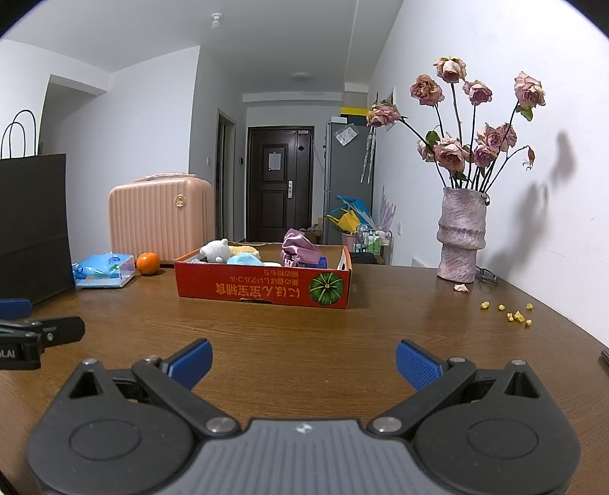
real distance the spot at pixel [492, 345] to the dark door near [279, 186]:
4.88 metres
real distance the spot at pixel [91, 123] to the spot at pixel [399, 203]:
3.79 metres
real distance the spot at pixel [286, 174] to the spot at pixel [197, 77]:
2.58 metres
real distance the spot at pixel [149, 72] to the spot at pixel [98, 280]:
3.32 metres
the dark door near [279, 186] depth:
4.88 metres
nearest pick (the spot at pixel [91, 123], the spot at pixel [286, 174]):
The spot at pixel [91, 123]
